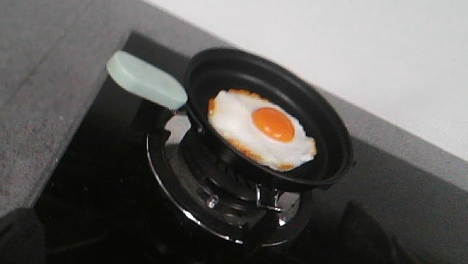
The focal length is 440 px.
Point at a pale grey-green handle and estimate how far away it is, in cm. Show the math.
Location: (138, 77)
Opposite edges: (107, 61), (186, 101)
Apparent span = sqrt((186 - 107)^2 + (101 - 61)^2) = 89 px
Actual span: about 6.2 cm
Distance = focal length * actual span / apparent span = 440 * 6.2 / 89 = 30.7 cm
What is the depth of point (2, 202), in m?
0.309
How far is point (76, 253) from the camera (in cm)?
30.2
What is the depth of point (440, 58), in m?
0.623
